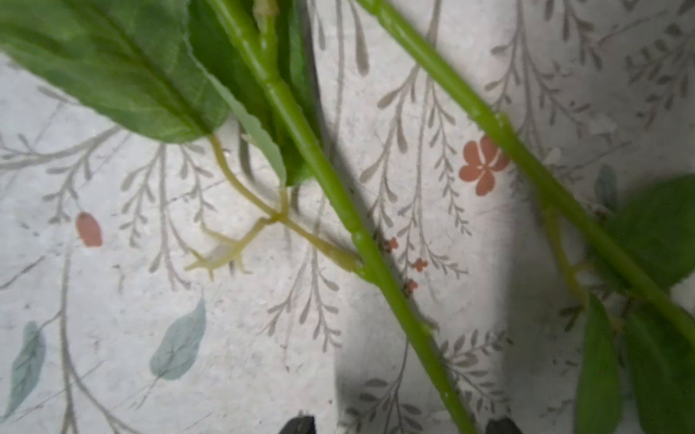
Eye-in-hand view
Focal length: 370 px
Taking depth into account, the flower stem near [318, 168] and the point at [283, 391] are 6.5cm apart.
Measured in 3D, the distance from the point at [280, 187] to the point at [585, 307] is 9.6cm.
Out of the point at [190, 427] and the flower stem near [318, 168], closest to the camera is the flower stem near [318, 168].
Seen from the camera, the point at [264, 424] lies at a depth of 11.8cm.
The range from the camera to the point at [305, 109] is 9.1cm.
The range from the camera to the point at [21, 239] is 10.4cm.
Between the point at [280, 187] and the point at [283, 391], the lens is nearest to the point at [280, 187].
